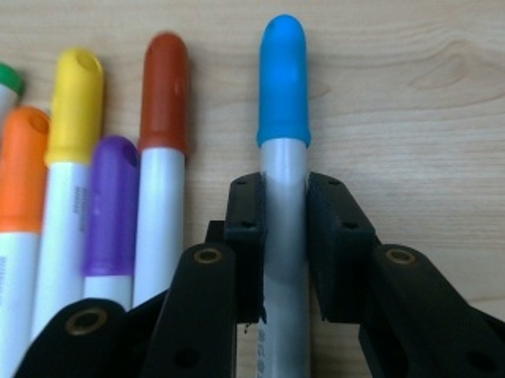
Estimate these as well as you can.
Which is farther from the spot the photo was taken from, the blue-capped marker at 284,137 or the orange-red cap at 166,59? the orange-red cap
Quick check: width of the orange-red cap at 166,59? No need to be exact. around 15 mm
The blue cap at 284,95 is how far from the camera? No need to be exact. around 95 mm
